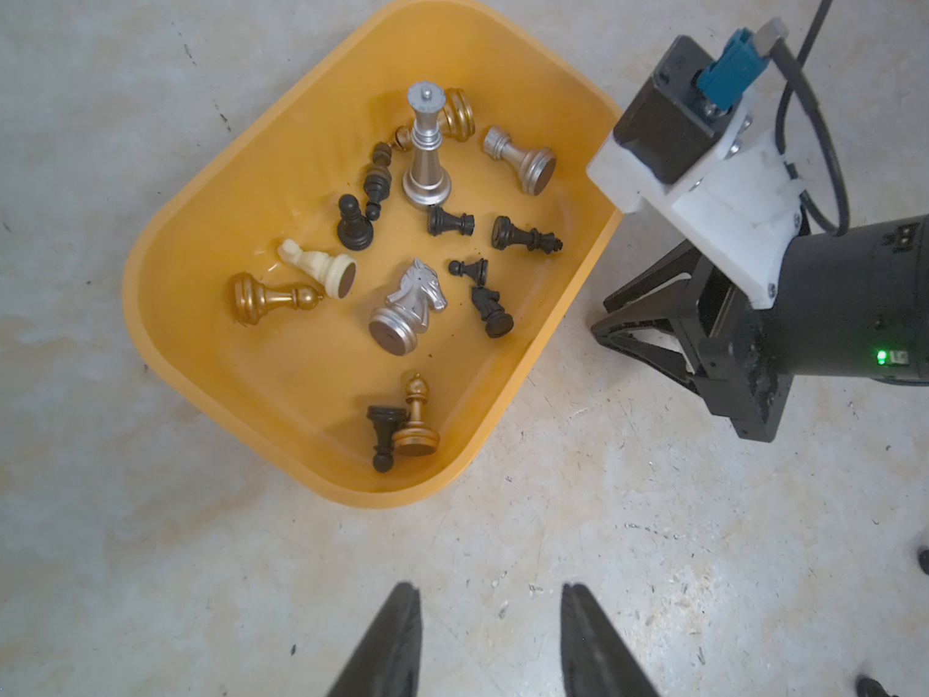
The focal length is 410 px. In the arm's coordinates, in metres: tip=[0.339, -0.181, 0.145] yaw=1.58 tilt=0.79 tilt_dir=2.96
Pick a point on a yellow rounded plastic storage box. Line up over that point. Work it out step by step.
Yellow rounded plastic storage box: pixel (287, 377)
Going straight down, the gripper lands at: (428, 536)
Offset right in the picture ≈ -0.079 m
Offset up in the picture ≈ 0.076 m
Picture right, in the arm's axes = (cos(yaw), sin(yaw)) = (cos(1.58), sin(1.58)) = (-0.009, 1.000)
Picture up, in the arm's axes = (-sin(yaw), cos(yaw)) = (-1.000, -0.009)
Move = offset right × picture right + offset up × picture up = -0.079 × (-0.009, 1.000) + 0.076 × (-1.000, -0.009) = (-0.075, -0.080) m
Goal = tip + move = (0.339, -0.181) + (-0.075, -0.080) = (0.264, -0.261) m
Length of the move = √((-0.075)² + (-0.080)²) = 0.110 m
Lined up before moving (within 0.02 m)? 0.110 ≥ 0.02, so no
